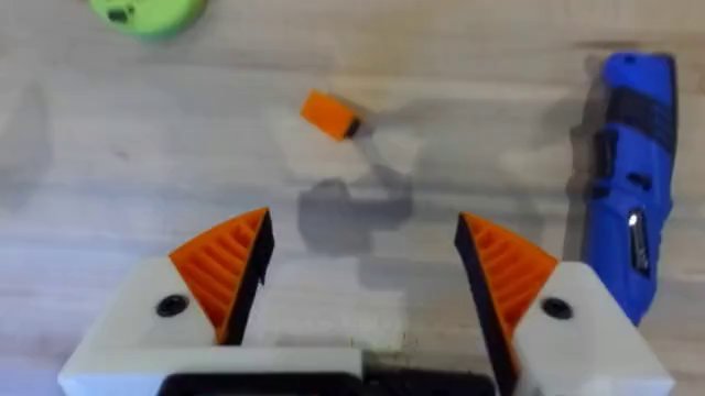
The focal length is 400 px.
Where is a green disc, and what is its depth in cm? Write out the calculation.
Pixel: (148, 18)
Edges: (104, 19), (195, 19)
Size in the image = 195 - 104 = 91 px
Real size ≈ 6.5 cm
Depth = focal length · real size / size in the image = 400 · 6.5 / 91 = 28.6 cm
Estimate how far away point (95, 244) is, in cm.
34.6
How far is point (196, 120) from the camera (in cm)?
32.4
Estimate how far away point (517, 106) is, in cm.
30.8
